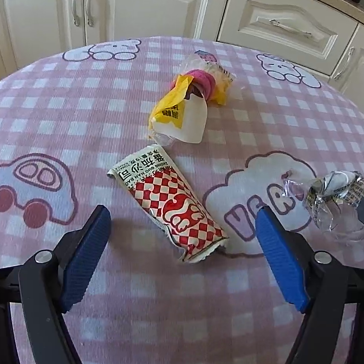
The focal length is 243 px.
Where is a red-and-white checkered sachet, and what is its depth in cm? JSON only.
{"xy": [171, 205], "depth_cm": 12.5}
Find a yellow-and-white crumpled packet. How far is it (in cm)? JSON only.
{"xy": [186, 99], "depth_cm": 14.3}
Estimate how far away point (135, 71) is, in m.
0.202
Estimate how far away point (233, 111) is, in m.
0.190
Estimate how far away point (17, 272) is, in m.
0.067
